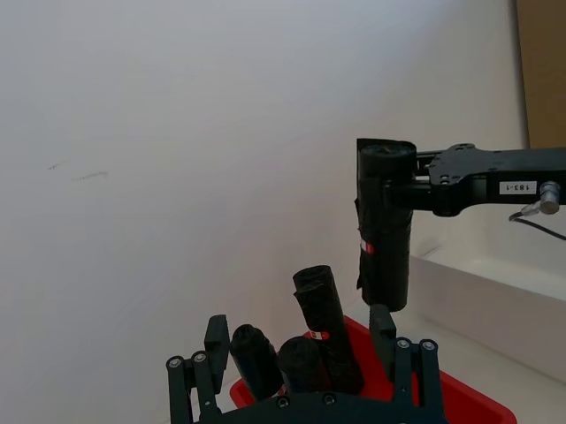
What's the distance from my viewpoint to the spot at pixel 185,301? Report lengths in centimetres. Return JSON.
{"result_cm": 47.5}
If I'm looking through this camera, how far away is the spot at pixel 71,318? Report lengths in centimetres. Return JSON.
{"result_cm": 41.4}
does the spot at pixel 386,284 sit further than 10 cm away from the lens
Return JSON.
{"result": true}
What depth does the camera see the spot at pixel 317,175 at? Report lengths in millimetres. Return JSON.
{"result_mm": 557}
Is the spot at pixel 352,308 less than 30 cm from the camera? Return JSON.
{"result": false}
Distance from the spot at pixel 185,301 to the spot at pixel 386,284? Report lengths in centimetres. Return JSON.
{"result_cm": 28.6}
